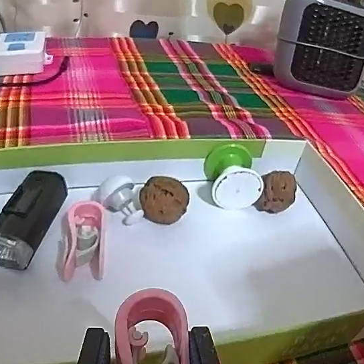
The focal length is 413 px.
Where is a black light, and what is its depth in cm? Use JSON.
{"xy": [23, 219], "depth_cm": 21.4}
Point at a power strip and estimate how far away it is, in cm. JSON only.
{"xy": [26, 56], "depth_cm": 38.4}
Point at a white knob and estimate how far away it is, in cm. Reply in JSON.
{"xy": [117, 193], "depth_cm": 24.3}
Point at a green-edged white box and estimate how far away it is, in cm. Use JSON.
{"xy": [264, 299], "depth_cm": 22.1}
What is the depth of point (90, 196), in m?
0.264
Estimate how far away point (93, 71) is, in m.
0.415
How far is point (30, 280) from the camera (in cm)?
21.1
